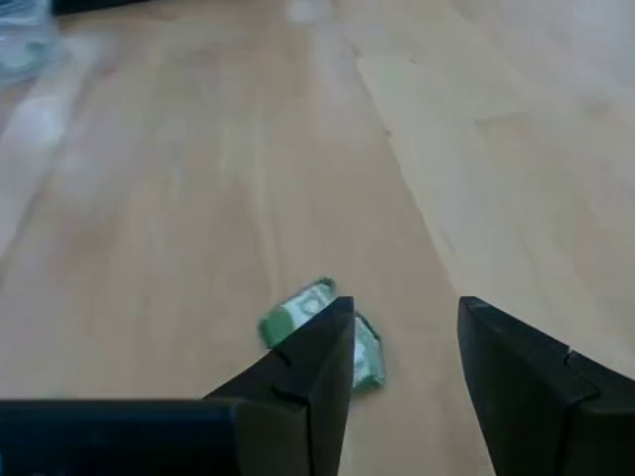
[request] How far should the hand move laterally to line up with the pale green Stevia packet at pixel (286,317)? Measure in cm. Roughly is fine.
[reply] Something like 4cm to the left.
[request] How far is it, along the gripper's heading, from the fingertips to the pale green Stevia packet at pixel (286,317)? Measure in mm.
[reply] 38mm more.
